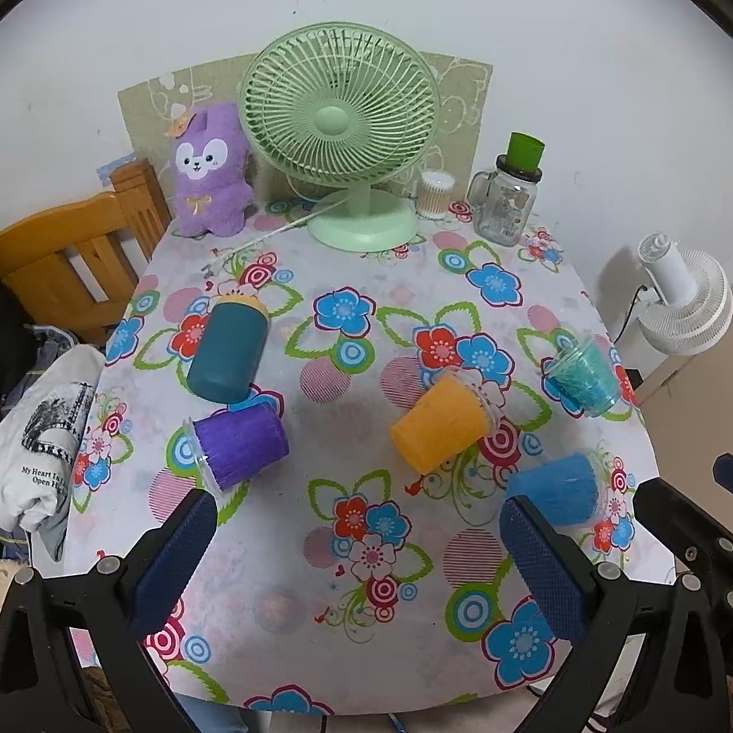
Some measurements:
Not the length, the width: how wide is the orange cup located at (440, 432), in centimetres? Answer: Roughly 8.2 centimetres
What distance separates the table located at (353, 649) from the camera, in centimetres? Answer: Roughly 23.9 centimetres
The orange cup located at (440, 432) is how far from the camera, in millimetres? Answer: Roughly 286 millimetres
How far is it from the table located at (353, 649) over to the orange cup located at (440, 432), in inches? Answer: Roughly 8.1 inches
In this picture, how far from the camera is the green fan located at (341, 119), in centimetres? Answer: Roughly 26.4 centimetres
